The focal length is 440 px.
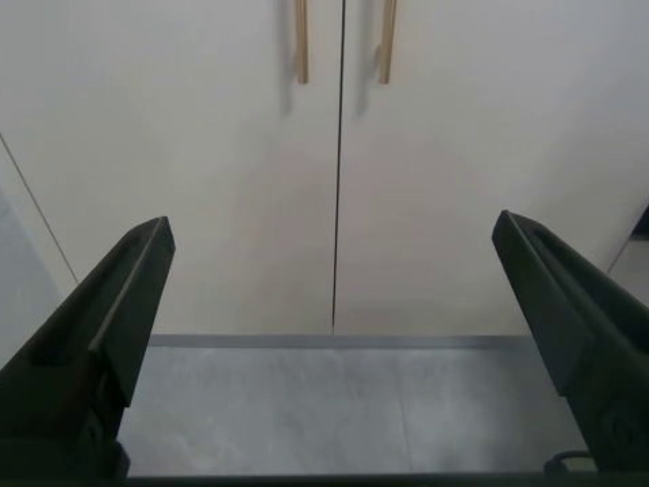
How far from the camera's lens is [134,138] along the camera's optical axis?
0.487 m

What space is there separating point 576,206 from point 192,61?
1.608ft

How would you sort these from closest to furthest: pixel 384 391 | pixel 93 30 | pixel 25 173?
pixel 93 30, pixel 25 173, pixel 384 391

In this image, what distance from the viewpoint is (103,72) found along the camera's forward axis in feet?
1.430

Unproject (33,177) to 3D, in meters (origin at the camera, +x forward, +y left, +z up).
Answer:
(0.516, 0.355, 0.080)

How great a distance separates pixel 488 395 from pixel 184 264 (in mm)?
572

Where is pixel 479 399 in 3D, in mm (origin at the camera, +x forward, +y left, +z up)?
(786, -271, -275)

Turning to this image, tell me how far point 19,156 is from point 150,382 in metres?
0.468

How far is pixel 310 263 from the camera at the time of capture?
631 mm

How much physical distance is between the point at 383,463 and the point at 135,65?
25.91 inches

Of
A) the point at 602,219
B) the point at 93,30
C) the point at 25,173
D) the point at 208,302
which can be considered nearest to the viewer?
the point at 93,30

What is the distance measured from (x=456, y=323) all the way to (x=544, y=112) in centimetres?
36.7

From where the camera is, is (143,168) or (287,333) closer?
(143,168)

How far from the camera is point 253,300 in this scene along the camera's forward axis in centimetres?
68.2

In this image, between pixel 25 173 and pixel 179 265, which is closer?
pixel 25 173

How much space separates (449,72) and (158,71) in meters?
0.293

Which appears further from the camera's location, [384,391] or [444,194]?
[384,391]

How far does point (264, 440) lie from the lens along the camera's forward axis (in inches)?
28.48

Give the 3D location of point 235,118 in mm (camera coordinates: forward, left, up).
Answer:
(476, 97, 136)

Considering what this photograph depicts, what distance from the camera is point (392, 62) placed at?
0.442m

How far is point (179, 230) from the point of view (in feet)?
1.904

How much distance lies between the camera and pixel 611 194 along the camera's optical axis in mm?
562

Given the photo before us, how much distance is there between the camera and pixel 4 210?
1.763 ft
